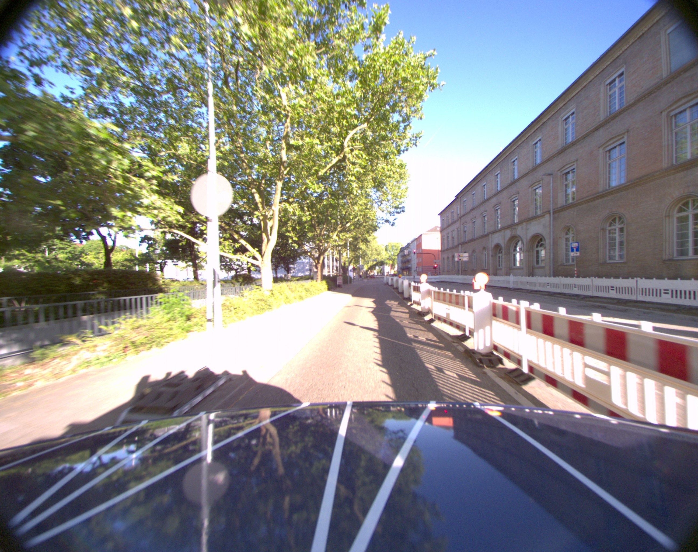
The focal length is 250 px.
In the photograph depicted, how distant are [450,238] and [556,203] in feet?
87.8

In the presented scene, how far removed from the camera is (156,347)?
5061mm

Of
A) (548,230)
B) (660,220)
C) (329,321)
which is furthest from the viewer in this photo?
(548,230)

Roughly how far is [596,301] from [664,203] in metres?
5.22

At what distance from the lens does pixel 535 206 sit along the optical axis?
20861mm

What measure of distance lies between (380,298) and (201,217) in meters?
14.3

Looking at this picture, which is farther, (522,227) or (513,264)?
(513,264)

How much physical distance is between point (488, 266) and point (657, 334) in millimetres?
25265

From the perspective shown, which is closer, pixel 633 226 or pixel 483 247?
pixel 633 226

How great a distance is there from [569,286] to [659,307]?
463 centimetres

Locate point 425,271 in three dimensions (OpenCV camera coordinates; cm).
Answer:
(2067, -199, 6754)

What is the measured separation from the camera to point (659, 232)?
1162 centimetres

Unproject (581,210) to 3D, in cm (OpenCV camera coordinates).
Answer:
(1512, -443, 1604)

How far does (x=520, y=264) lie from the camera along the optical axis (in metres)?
23.6

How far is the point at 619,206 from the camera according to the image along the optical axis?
13.5m

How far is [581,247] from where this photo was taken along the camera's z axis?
15877 mm

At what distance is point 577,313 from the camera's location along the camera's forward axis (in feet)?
32.3

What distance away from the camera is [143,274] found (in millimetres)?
12271

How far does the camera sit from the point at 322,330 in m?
7.86

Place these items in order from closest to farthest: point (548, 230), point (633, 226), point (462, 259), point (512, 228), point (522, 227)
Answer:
point (633, 226)
point (548, 230)
point (522, 227)
point (512, 228)
point (462, 259)

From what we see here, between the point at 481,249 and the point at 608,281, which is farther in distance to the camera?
the point at 481,249

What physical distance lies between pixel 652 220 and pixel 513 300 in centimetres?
707

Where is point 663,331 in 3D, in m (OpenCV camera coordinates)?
(8.71, 1.46, 6.81)
